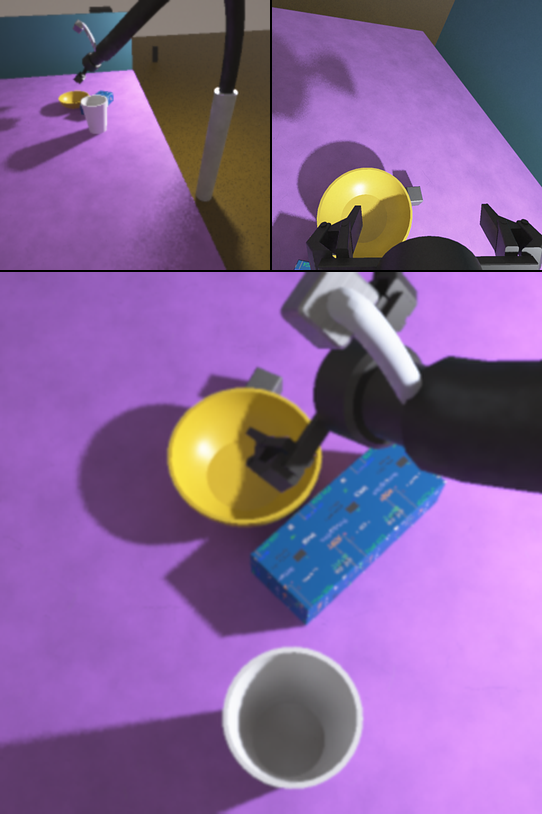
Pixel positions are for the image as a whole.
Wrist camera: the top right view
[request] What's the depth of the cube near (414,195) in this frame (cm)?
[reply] 28 centimeters, roughly.
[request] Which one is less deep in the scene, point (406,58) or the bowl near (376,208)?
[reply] Looks like the bowl near (376,208).
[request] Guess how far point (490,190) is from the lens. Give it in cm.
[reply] That's 36 centimeters.
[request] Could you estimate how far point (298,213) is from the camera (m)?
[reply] I'd say 0.24 meters.
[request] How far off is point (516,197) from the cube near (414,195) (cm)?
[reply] Roughly 23 centimeters.
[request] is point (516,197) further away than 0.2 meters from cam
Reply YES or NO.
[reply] YES
